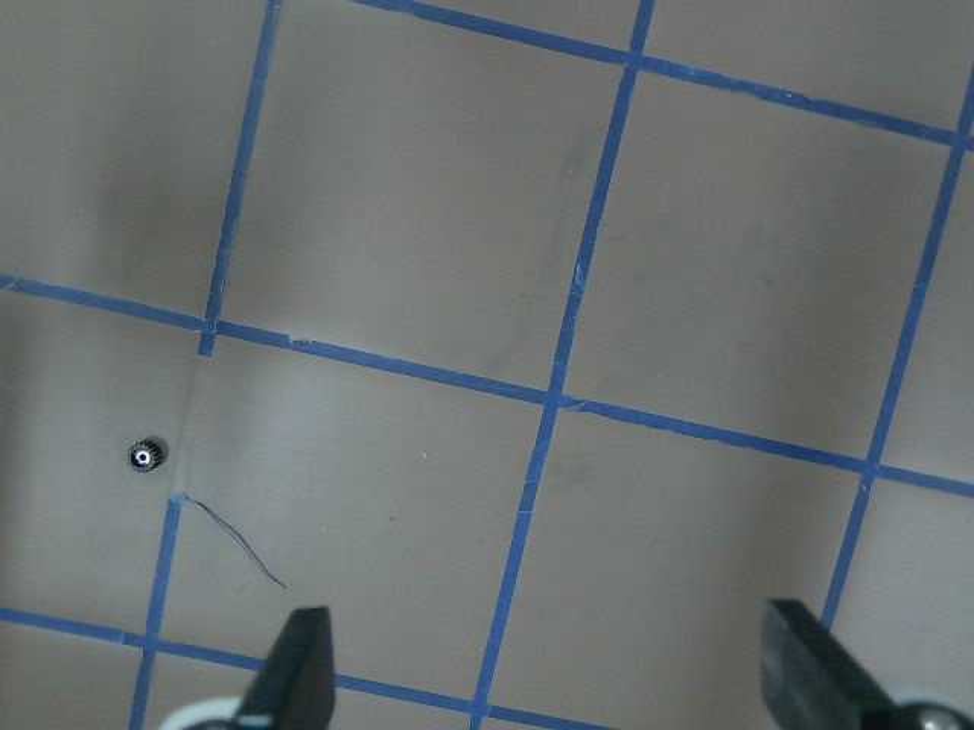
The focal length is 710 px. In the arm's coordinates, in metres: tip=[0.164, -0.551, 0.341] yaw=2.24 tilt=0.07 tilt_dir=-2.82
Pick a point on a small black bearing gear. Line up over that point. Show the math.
Small black bearing gear: at (146, 455)
Where the gripper would land: (497, 425)
Error right in the image ~ -0.248 m
Error up in the image ~ -0.014 m
Image right, in the arm's axes = (cos(yaw), sin(yaw)) = (cos(2.24), sin(2.24)) = (-0.620, 0.784)
Image up, in the arm's axes = (-sin(yaw), cos(yaw)) = (-0.784, -0.620)
Move = error right * image right + error up * image up = -0.248 * (-0.620, 0.784) + (-0.014) * (-0.784, -0.620) = (0.165, -0.186) m
Target = tip + move = (0.164, -0.551) + (0.165, -0.186) = (0.329, -0.737) m
Length of the move = sqrt(0.165**2 + (-0.186)**2) = 0.249 m
Lined up before the move (within 0.02 m)? 0.249 >= 0.02, so no
